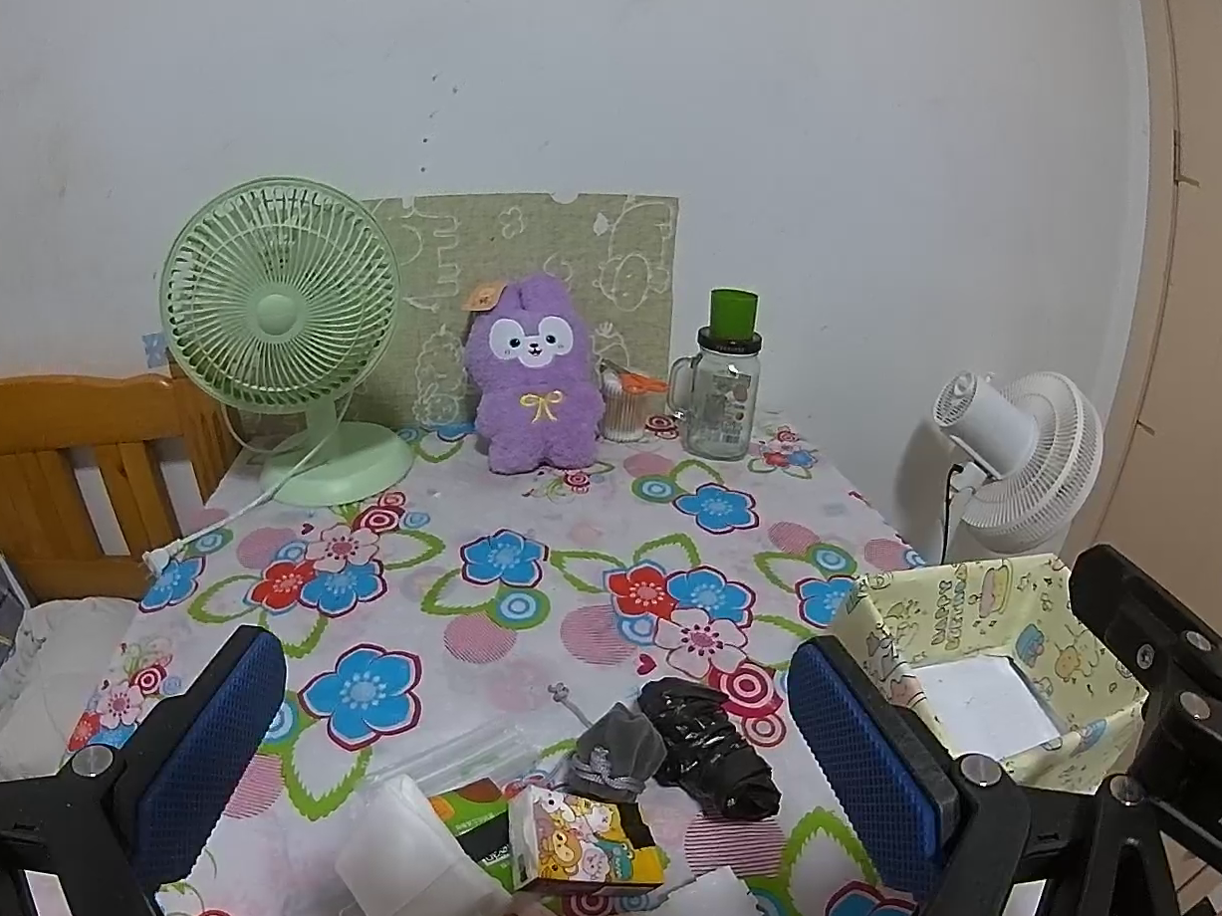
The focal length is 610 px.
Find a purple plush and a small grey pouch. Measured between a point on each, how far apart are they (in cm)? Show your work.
Purple plush: at (534, 389), depth ≈ 64.1 cm
Small grey pouch: at (618, 753), depth ≈ 29.7 cm
Gap across the image ≈ 23.2 cm
Depth gap = 64.1 - 29.7 = 34.4 cm
Total distance = √(gap across the image² + depth gap²) = √(23.2² + 34.4²) = 41.5 cm
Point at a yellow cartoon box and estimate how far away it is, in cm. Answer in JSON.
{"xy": [997, 668], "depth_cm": 35.0}
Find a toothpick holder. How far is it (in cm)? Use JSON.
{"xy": [623, 409], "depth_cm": 71.1}
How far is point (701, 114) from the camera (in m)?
0.639
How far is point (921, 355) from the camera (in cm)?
81.3
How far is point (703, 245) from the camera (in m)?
0.716
